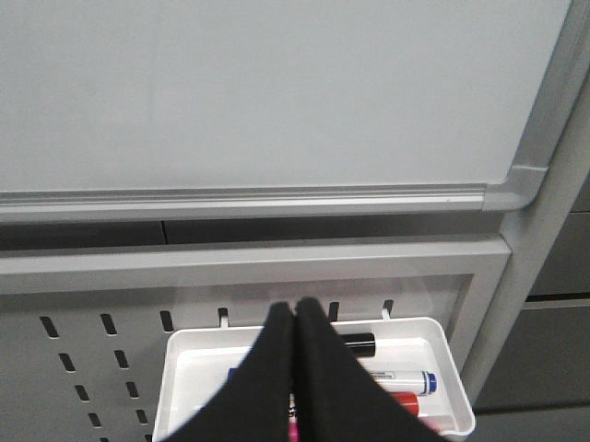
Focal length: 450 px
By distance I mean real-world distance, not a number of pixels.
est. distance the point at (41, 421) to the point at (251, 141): 34.2 cm
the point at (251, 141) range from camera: 24.5 cm
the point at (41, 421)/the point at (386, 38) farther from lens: The point at (41, 421)
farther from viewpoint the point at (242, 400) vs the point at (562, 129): The point at (562, 129)
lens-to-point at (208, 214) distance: 25.9 cm
